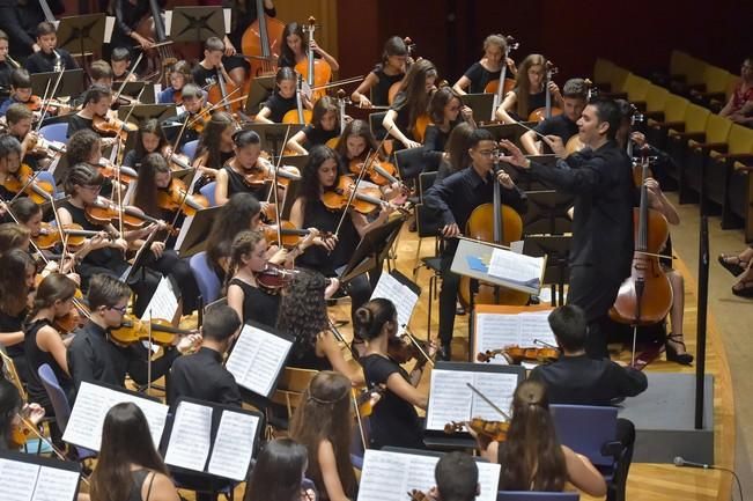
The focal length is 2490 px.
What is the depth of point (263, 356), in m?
9.69
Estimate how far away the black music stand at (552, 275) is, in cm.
1266.5
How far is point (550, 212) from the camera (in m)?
13.30
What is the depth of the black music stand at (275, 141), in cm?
1630.9
